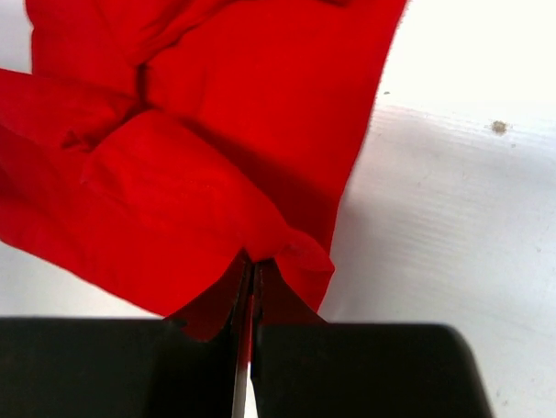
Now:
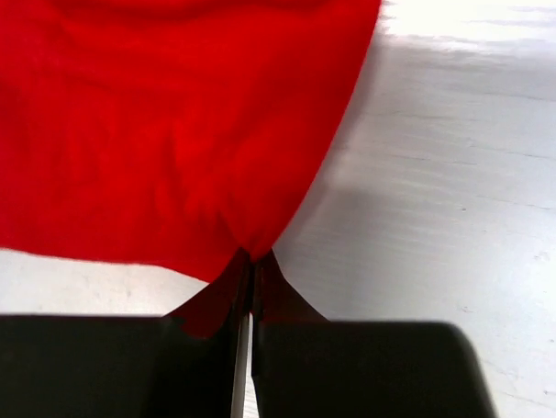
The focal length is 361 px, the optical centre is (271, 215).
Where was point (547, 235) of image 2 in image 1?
hidden
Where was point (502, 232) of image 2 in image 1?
hidden
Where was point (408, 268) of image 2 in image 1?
hidden
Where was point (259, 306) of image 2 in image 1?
on the gripper
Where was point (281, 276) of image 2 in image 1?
on the gripper
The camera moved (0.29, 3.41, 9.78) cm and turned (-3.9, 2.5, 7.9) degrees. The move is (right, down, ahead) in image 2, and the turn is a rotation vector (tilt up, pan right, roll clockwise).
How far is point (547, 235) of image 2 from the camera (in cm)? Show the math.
In image 1: hidden, so can't triangulate
Depth ≈ 11.8 cm
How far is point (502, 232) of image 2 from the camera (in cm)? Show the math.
In image 1: hidden, so can't triangulate
Depth ≈ 12.1 cm
